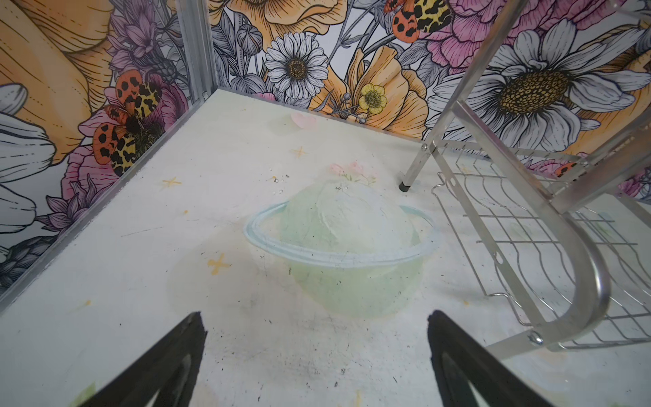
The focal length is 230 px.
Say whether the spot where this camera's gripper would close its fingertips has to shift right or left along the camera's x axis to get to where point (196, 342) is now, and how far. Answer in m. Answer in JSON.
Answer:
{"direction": "left", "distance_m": 0.046}

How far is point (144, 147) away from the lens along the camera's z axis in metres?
0.388

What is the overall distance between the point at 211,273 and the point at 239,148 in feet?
0.651

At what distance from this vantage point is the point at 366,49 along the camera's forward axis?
42.5cm

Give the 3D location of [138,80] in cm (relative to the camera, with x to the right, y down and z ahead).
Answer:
(-27.2, -16.4, 34.7)

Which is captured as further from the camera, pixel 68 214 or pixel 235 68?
pixel 235 68

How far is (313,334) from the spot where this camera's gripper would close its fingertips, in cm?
15.4

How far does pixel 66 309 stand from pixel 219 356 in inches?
5.57

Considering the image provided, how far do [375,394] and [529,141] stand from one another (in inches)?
22.33

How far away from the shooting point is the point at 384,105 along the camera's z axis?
49.1 cm

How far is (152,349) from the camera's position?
0.072 m

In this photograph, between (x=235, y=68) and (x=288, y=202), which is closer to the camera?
(x=288, y=202)

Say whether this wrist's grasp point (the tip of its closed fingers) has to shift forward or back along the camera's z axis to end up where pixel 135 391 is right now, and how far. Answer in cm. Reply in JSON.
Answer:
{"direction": "back", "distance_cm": 3.4}

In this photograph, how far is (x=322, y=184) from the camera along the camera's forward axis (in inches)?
14.03

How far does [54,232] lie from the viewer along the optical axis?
276 millimetres

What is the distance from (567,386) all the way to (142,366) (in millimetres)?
385

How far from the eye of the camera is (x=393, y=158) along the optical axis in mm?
436

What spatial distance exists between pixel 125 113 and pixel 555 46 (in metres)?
0.690

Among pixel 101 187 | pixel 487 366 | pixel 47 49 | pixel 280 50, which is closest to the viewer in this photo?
pixel 487 366

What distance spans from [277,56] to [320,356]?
478 mm

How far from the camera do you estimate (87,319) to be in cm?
20.1

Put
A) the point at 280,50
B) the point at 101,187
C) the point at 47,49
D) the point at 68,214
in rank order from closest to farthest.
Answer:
the point at 47,49 → the point at 68,214 → the point at 101,187 → the point at 280,50

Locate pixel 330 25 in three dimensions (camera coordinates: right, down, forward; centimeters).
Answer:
(2.3, -28.6, 40.9)

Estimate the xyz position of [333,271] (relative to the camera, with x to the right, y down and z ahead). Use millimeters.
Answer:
(18, 84, 271)

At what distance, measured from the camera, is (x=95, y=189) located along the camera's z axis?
0.316 meters

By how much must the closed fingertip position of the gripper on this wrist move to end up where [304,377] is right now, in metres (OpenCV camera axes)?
(-0.011, 0.101, 0.110)

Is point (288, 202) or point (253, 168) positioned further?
point (253, 168)
